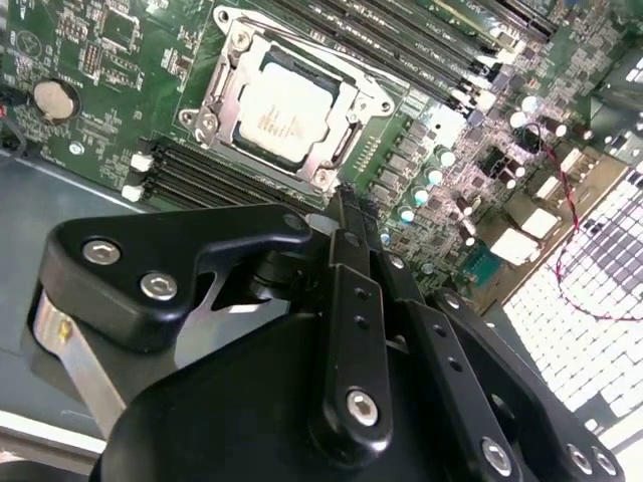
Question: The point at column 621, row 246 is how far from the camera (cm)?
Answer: 18.4 cm

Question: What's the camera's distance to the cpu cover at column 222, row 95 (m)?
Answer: 0.209 m

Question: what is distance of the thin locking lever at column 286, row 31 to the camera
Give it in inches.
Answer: 7.7 in

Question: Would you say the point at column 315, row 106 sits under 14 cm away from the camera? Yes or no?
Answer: no

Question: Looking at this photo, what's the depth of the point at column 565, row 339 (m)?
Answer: 0.190 m

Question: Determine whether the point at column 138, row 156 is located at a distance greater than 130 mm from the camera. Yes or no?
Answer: yes

